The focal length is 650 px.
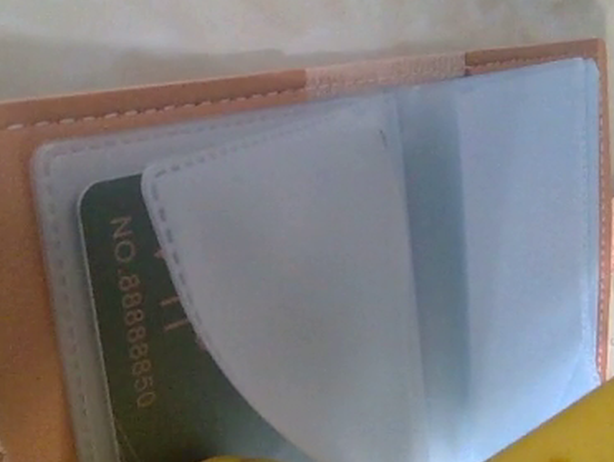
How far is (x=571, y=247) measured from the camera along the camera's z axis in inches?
6.15

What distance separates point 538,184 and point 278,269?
0.074 m

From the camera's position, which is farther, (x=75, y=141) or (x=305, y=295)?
(x=305, y=295)

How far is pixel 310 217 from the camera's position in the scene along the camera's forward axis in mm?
96

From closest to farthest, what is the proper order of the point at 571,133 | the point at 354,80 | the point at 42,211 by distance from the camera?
the point at 42,211
the point at 354,80
the point at 571,133

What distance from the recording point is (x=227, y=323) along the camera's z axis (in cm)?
8.7

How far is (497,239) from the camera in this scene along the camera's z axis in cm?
13.4

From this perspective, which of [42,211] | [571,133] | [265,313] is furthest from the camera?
[571,133]

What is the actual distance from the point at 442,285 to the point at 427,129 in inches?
1.15

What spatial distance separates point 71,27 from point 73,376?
0.141ft

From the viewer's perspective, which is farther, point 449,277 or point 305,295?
point 449,277

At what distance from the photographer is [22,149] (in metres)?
0.071

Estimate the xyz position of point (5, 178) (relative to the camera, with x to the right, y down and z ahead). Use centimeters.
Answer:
(-3.3, -0.6, 6.9)

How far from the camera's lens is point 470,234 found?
12.8 cm

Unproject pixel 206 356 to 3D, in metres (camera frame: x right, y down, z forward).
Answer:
(-0.013, 0.017, 0.085)

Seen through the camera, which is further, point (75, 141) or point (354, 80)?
point (354, 80)

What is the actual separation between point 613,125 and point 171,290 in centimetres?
14.7

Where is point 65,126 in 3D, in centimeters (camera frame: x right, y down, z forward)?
(-2.9, -1.2, 7.5)

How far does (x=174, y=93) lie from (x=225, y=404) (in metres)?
0.043

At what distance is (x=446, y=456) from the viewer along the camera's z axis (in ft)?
0.436

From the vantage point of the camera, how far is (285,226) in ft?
0.302

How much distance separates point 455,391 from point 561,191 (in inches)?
2.02

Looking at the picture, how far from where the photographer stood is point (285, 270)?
0.093 metres
